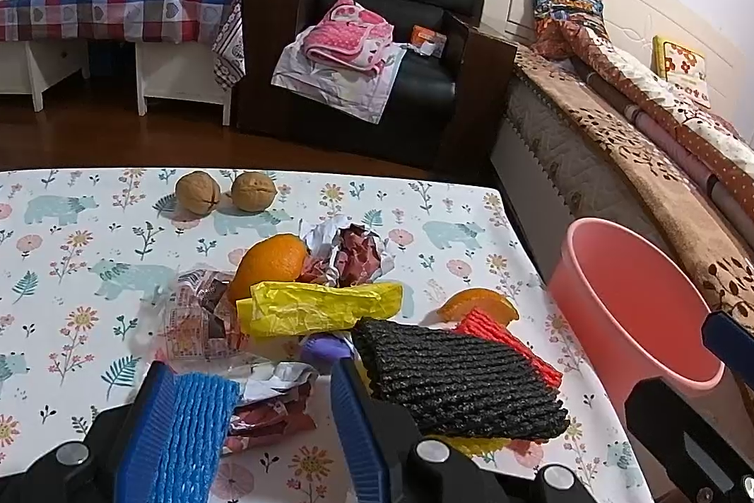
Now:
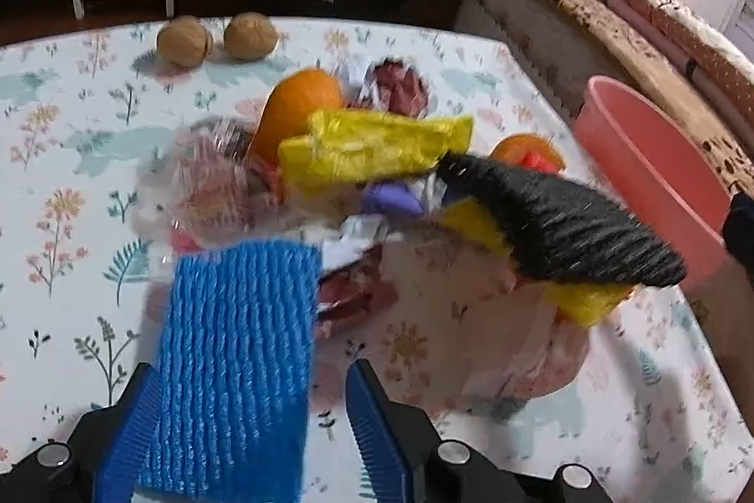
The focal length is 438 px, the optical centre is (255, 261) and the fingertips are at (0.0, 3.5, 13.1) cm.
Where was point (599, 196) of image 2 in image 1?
[508, 354]
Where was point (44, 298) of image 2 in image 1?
[57, 384]
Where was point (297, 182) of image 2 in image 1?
[248, 330]
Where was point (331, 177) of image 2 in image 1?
[270, 331]
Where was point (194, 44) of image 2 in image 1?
[203, 197]
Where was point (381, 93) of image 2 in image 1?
[338, 257]
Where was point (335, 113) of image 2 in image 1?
[275, 284]
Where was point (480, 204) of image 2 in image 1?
[365, 366]
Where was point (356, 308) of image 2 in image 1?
[271, 430]
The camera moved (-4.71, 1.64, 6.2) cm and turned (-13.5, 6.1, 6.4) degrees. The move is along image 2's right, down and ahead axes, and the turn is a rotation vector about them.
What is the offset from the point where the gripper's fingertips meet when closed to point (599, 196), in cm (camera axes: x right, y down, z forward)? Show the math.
Same point in image 1: (508, 354)
Lens distortion: too large to triangulate
Estimated depth ≈ 14.3 cm
Right of the camera ≈ 14.8 cm
Down from the camera ≈ -2.8 cm
Offset = (right, down, depth) − fingertips = (14.8, -2.8, 14.3) − (0.0, 3.5, 13.1) = (14.8, -6.3, 1.2) cm
Between the fingers? no
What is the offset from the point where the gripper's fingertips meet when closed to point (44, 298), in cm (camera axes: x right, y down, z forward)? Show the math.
Same point in image 1: (57, 384)
Lens distortion: too large to triangulate
Estimated depth ≈ 16.8 cm
Right of the camera ≈ -8.8 cm
Down from the camera ≈ 1.5 cm
Offset = (right, down, depth) − fingertips = (-8.8, 1.5, 16.8) − (0.0, 3.5, 13.1) = (-8.8, -2.0, 3.7) cm
Between the fingers? no
